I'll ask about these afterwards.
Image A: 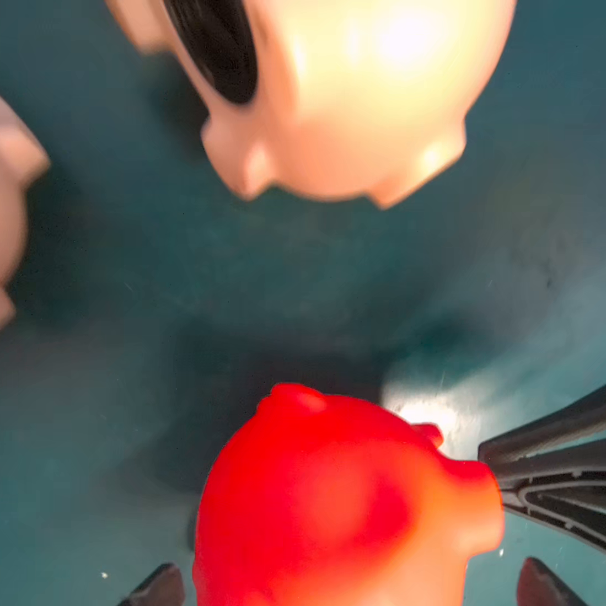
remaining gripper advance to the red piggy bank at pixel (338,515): 0.9 centimeters
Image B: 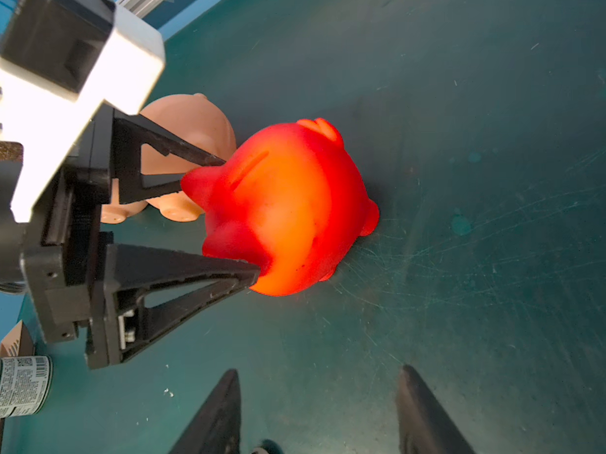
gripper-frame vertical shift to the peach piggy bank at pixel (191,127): Up: 0.9 centimeters
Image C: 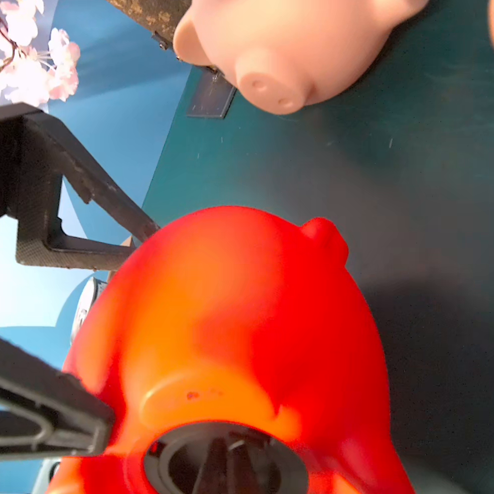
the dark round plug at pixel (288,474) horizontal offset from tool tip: Right: 1.7 centimeters
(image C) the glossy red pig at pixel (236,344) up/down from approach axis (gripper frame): Up: 4.2 centimeters
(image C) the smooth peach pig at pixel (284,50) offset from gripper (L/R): Right: 3.1 centimeters
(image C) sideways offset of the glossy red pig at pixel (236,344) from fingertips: Right: 0.4 centimeters
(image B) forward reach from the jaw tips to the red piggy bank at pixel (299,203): 11.5 centimeters
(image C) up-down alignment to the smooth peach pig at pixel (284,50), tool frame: Up: 10.5 centimeters
